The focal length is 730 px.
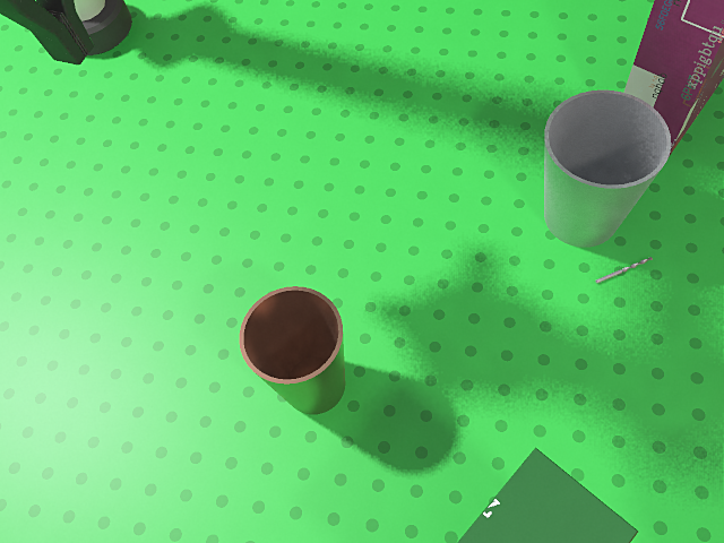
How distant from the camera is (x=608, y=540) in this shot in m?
0.36

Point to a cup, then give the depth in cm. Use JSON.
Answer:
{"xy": [296, 347], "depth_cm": 57.2}

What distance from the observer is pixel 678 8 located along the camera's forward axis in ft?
1.72

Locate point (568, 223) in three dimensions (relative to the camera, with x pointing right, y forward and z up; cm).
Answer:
(16.6, 58.6, 3.9)

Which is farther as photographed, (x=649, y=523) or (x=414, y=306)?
(x=414, y=306)

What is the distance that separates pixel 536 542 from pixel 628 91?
407mm

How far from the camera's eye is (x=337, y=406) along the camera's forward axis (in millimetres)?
574

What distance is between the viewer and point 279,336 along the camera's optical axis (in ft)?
1.79

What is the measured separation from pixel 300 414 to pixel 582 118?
1.058 ft

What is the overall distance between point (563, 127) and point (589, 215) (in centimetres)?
7.4

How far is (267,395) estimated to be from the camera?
1.915 ft

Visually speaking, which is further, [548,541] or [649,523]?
[649,523]

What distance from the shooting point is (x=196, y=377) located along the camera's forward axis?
0.60 meters

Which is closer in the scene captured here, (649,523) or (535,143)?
(649,523)

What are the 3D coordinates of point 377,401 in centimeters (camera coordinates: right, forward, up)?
(1.2, 57.3, -10.2)

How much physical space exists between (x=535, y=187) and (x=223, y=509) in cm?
37.7

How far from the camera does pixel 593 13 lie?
29.07 inches

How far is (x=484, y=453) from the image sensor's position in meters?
0.55
